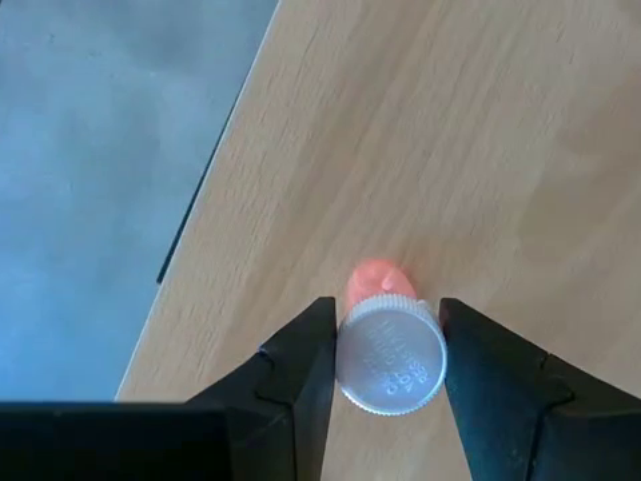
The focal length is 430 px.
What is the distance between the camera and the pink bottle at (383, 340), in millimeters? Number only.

94

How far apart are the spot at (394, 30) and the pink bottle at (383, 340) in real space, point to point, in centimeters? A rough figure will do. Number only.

12

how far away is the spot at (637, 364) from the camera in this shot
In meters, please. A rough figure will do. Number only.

0.14

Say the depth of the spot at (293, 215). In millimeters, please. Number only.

164

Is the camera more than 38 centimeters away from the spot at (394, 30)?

Nope.

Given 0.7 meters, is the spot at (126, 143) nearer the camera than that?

Nope.

